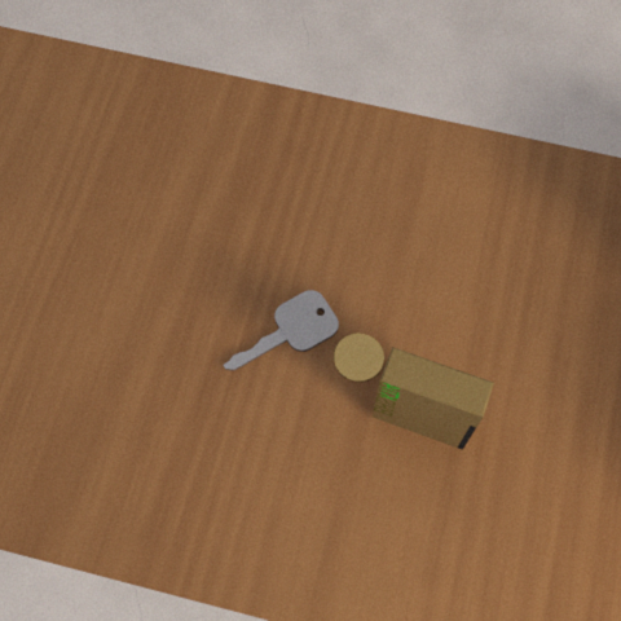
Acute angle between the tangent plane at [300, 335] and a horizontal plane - 0°
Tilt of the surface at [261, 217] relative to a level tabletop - 0°
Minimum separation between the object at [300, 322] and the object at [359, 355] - 4 millimeters
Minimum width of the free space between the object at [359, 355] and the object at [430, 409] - 6 millimeters
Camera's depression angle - 69°
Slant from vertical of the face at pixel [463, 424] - 0°
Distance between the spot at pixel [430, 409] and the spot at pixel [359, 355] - 60 millimeters
